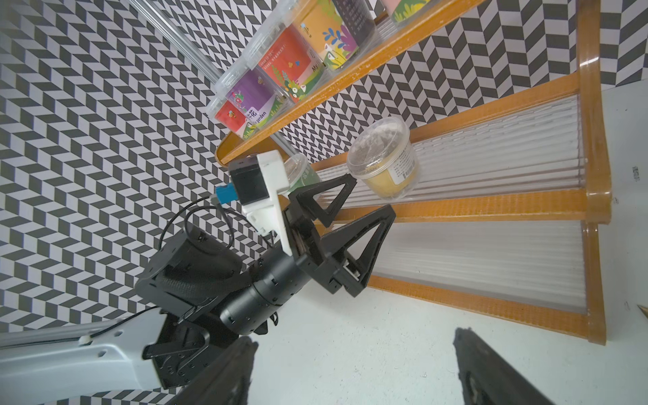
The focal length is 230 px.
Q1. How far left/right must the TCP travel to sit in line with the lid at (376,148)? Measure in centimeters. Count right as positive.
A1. 3.6

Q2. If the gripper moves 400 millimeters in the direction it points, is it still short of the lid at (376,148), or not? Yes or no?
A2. No.

